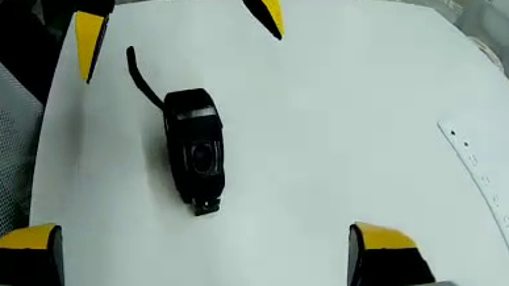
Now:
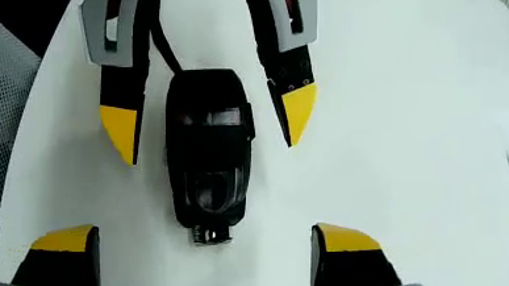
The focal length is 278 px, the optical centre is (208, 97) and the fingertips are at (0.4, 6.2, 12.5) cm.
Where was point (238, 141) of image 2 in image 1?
[214, 125]
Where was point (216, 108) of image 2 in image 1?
[197, 108]
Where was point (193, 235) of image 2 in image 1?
[192, 209]
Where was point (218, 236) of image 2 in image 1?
[210, 205]
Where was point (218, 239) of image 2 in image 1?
[210, 208]
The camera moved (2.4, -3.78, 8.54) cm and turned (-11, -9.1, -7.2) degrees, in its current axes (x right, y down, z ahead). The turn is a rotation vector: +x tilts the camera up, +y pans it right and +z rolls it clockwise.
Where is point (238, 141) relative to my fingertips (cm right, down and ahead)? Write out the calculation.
Same point in image 1: (214, 125)
Lens distortion: small
Without the rotation = (214, 125) rotated by (11, 9.1, 7.2) degrees = (258, 75)
Parallax in y = 75 - 141 = -66 px
Pixels from centre = 75 - 97 = -22 px
Depth = (focal length · move down - pixels from centre · move ahead) / parallax = (278 · (-3.78) - (-22) · 8.54) / (-66) = (-1050.84 - (-187.88)) / (-66) = -862.96 / (-66) = 13.1 cm
Right of the camera = (x - centre x) · depth / focal length = (238 - 208) · 13.1 / 278 = 1.4 cm
Down from the camera = (y - centre y) · depth / focal length = (141 - 97) · 13.1 / 278 = 2.1 cm
Offset = (right, down, depth) - fingertips = (1.4, 2.1, 13.1) - (0.4, 6.2, 12.5) = (1.0, -4.1, 0.6) cm
Would closing now pinch that exact spot? no
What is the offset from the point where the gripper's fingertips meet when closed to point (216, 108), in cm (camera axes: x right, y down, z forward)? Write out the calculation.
Same point in image 1: (197, 108)
Lens distortion: small
Without the rotation = (197, 108) rotated by (11, 9.1, 7.2) degrees = (244, 56)
Parallax in y = 56 - 108 = -52 px
Pixels from centre = 56 - 97 = -41 px
Depth = (focal length · move down - pixels from centre · move ahead) / parallax = (278 · (-3.78) - (-41) · 8.54) / (-52) = (-1050.84 - (-350.14)) / (-52) = -700.7 / (-52) = 13.5 cm
Right of the camera = (x - centre x) · depth / focal length = (216 - 208) · 13.5 / 278 = 0.4 cm
Down from the camera = (y - centre y) · depth / focal length = (108 - 97) · 13.5 / 278 = 0.5 cm
Offset = (right, down, depth) - fingertips = (0.4, 0.5, 13.5) - (0.4, 6.2, 12.5) = (0.0, -5.7, 1.0) cm
Would closing now pinch that exact spot? no
